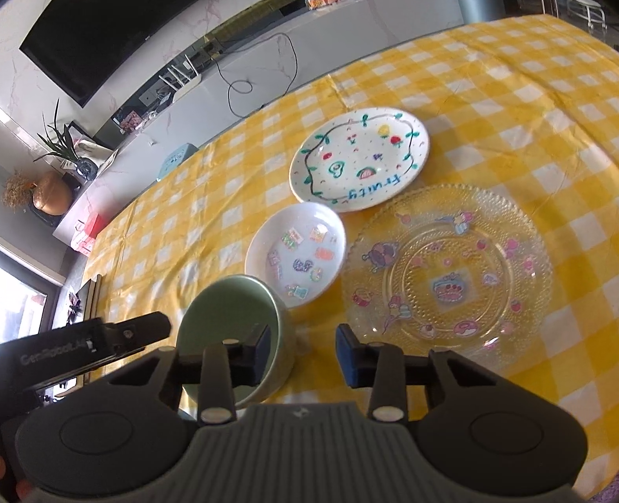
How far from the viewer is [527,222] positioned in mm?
170

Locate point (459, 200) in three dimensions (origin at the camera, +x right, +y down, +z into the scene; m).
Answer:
(0.120, -0.041, 0.212)

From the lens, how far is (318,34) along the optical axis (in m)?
1.152

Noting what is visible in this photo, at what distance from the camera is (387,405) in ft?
0.195

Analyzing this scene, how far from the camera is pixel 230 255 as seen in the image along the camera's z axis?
31.6cm

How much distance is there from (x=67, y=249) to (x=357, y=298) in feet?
9.253

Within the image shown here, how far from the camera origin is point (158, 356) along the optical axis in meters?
0.078

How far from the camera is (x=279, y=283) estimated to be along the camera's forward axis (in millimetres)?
262

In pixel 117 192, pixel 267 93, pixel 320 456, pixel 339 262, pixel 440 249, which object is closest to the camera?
pixel 320 456

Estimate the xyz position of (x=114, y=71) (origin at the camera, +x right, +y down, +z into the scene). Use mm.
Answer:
(-1103, -1045, 1167)

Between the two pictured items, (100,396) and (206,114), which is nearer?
(100,396)

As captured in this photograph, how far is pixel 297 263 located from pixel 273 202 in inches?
3.77

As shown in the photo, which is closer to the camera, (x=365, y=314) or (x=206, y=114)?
(x=365, y=314)

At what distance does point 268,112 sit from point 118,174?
63.50 inches

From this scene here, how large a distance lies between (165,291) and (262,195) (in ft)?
0.573

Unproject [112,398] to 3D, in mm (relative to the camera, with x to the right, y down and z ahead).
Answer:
(-47, 35, 52)

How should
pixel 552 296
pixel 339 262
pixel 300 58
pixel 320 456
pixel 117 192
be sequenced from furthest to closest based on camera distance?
pixel 117 192
pixel 300 58
pixel 339 262
pixel 552 296
pixel 320 456

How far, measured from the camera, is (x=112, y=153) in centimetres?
154.8

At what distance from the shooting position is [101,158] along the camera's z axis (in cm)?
156.0

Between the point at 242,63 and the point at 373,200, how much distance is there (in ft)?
4.513

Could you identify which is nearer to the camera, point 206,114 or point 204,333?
point 204,333

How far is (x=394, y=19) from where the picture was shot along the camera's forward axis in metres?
1.101

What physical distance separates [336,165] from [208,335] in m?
0.208
